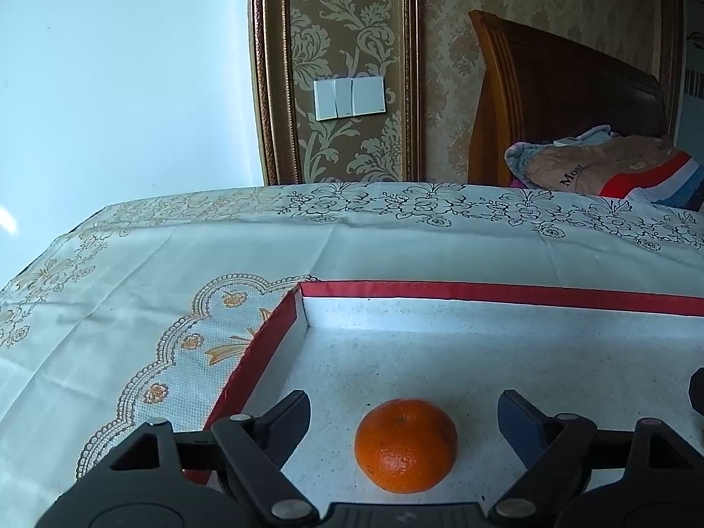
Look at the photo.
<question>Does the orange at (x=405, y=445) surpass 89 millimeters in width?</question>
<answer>Nope</answer>
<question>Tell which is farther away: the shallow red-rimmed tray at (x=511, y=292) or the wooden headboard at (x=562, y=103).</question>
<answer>The wooden headboard</answer>
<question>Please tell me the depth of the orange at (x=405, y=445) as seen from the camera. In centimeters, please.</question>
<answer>14.3 centimeters</answer>
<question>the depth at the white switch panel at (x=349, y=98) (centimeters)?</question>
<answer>75.4 centimeters</answer>
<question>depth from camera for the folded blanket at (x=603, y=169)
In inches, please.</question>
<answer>35.6 inches</answer>
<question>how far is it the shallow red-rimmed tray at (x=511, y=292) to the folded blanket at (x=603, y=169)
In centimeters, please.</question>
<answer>90.4 centimeters</answer>
